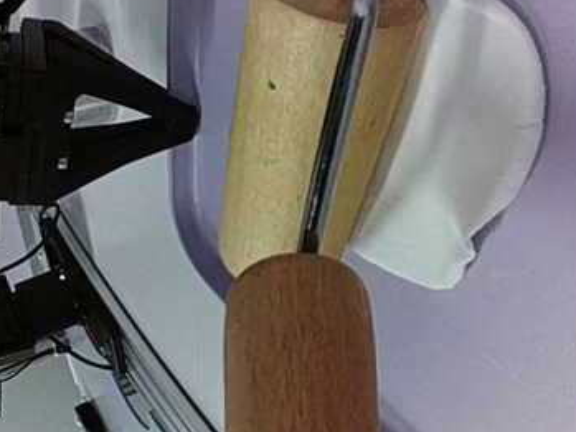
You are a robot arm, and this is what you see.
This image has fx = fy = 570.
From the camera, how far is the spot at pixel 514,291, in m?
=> 0.138
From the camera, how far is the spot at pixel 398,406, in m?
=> 0.198
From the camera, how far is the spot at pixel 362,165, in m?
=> 0.132
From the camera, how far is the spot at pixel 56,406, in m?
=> 1.263
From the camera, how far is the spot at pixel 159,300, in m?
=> 0.375
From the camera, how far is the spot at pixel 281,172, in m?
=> 0.134
